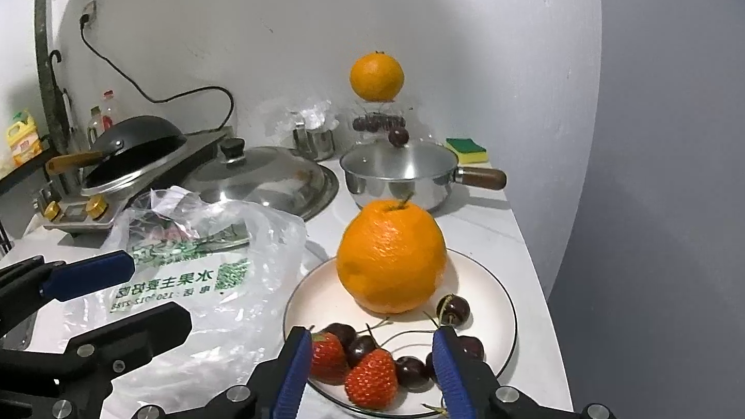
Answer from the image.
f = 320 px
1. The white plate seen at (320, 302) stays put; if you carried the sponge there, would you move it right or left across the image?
left
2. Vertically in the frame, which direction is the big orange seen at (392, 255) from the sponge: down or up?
down
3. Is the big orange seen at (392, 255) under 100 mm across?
yes
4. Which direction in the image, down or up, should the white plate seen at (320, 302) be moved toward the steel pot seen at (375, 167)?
up
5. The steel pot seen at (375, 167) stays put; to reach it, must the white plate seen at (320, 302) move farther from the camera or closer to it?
farther
